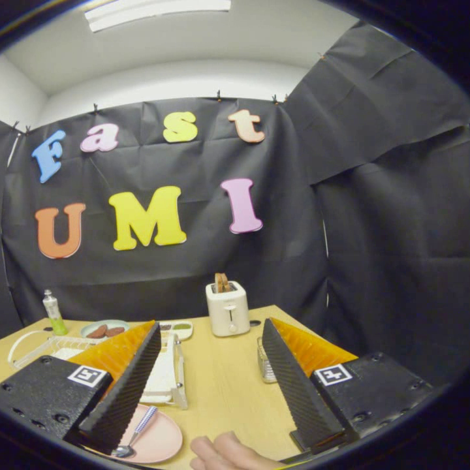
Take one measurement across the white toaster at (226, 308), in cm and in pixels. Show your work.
Actual span ≈ 12.1 cm
Endpoints: (208, 311), (247, 305)
Span in pixels = √((247 − 208)² + (311 − 305)²) = 39 px
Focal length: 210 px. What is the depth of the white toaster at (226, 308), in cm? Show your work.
Distance = focal length × actual span / span in pixels = 210 × 12.1 / 39 = 65.2 cm
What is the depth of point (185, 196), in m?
0.965
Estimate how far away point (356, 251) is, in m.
0.774
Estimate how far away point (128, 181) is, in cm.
92.3
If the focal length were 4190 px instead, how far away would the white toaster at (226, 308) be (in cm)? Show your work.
Distance = focal length × actual span / span in pixels = 4190 × 12.1 / 39 = 1300.0 cm
